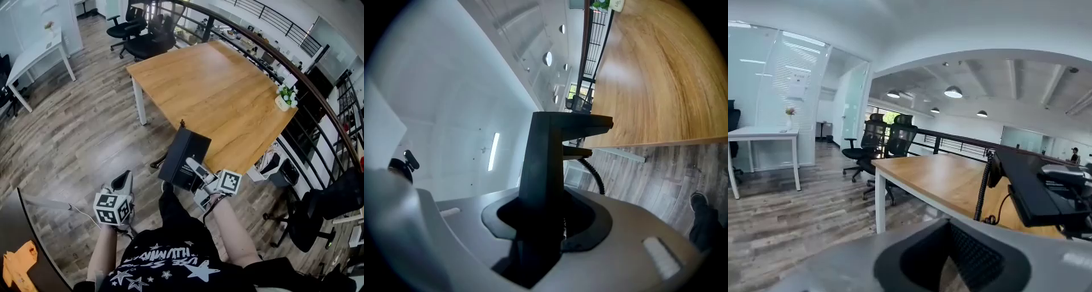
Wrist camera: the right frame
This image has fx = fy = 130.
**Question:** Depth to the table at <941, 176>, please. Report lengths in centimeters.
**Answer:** Maybe 72 cm.

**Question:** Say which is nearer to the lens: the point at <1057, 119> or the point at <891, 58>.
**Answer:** The point at <891, 58>.

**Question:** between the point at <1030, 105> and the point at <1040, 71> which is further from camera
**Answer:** The point at <1030, 105>, I'd say.

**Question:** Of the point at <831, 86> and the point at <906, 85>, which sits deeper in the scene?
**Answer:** That would be the point at <906, 85>.

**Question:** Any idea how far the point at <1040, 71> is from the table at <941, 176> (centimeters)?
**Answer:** Roughly 460 cm.

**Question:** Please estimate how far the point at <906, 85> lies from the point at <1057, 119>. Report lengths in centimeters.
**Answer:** My estimate is 678 cm.

